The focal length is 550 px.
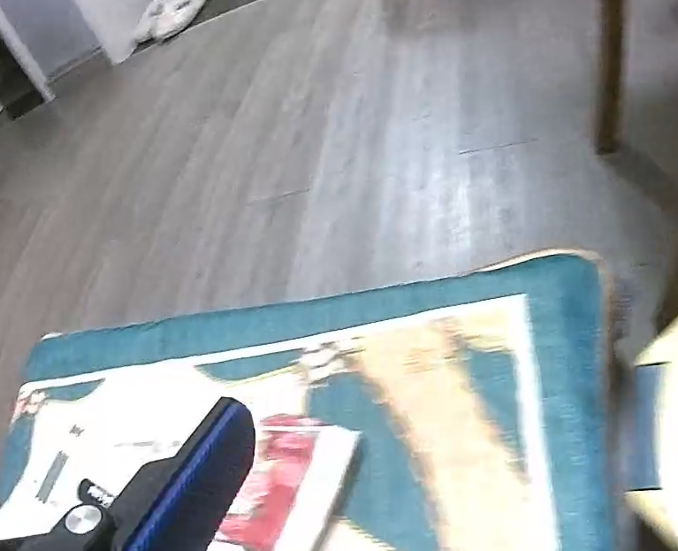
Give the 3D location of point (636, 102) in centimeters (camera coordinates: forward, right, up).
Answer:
(67.6, 42.2, 25.6)

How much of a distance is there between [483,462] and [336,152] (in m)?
0.679

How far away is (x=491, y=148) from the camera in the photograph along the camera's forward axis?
29.09 inches

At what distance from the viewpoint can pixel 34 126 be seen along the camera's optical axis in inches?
70.81

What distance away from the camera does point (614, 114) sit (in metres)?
0.591

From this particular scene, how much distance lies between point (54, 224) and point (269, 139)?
2.052 feet

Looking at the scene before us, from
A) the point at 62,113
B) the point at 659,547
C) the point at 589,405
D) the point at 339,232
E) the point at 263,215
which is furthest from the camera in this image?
the point at 62,113

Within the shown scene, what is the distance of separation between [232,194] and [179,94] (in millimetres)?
539

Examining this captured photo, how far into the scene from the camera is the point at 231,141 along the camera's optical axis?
1.039m

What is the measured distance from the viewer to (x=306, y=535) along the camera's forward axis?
0.281m

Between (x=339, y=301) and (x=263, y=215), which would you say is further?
(x=263, y=215)

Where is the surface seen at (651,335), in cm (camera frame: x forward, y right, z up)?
(48.8, 31.5, -6.5)

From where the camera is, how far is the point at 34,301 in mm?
1040

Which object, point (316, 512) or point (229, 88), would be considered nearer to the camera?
point (316, 512)

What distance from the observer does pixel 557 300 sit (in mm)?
304

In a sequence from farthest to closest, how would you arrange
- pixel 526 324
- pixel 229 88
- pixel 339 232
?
pixel 229 88
pixel 339 232
pixel 526 324

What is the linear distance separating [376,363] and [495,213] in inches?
15.70

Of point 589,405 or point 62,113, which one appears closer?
point 589,405

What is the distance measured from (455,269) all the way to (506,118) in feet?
0.909

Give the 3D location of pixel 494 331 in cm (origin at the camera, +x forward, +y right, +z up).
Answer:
(30.8, 9.0, -3.3)

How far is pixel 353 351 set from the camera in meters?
0.346

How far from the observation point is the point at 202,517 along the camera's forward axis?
9.0 cm

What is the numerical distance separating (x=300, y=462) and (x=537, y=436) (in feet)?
0.426
